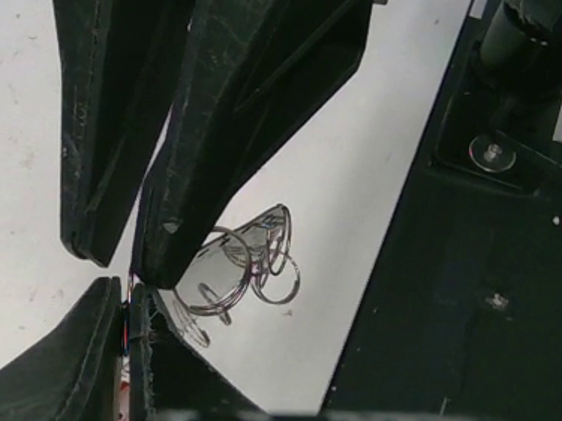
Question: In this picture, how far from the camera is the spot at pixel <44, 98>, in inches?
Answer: 18.9

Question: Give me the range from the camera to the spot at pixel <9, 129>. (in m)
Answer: 0.464

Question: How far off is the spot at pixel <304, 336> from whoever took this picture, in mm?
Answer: 412

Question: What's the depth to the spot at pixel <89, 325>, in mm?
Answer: 107

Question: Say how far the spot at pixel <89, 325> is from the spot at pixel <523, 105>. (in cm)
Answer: 44.5

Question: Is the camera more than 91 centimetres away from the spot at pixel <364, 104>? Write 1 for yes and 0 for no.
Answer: 0

